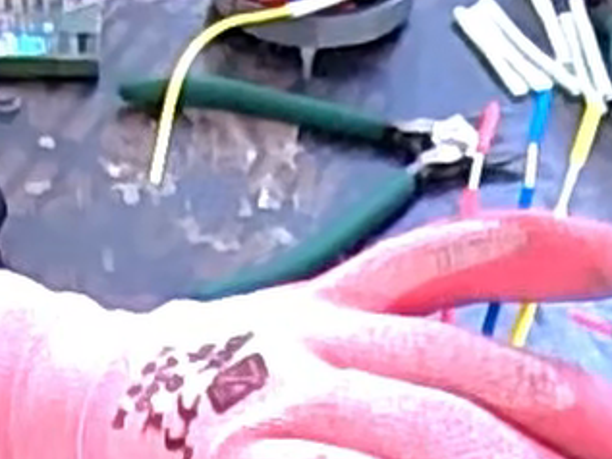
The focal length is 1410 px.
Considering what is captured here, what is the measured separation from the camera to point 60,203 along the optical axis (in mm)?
513

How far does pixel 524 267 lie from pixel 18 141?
0.30 m

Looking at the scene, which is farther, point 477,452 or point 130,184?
point 130,184

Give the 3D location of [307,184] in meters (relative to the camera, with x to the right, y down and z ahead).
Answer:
(0.001, -0.017, 0.531)

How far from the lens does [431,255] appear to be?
294 millimetres

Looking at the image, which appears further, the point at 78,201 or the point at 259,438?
the point at 78,201

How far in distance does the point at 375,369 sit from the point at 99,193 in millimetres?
252

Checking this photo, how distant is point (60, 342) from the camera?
335 mm

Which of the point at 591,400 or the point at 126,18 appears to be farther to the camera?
the point at 126,18

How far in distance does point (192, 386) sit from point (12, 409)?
5.4cm

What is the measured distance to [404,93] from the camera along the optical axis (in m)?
0.57

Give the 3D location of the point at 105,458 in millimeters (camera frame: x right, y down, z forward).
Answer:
(-44, 51, 311)

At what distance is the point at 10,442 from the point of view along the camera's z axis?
32.8 cm

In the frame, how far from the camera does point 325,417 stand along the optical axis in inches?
10.93

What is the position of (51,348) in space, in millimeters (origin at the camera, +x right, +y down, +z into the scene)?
(-61, 28, 334)

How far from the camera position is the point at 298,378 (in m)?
0.29

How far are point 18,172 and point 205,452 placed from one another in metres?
0.26

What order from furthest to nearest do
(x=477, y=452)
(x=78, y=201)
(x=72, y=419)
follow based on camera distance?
(x=78, y=201)
(x=72, y=419)
(x=477, y=452)

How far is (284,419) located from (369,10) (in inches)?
12.23

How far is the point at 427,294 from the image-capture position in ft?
0.96

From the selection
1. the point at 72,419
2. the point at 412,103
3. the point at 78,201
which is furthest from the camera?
the point at 412,103

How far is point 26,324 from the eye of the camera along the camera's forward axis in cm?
33.7

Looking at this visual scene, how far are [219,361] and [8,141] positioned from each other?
0.843ft
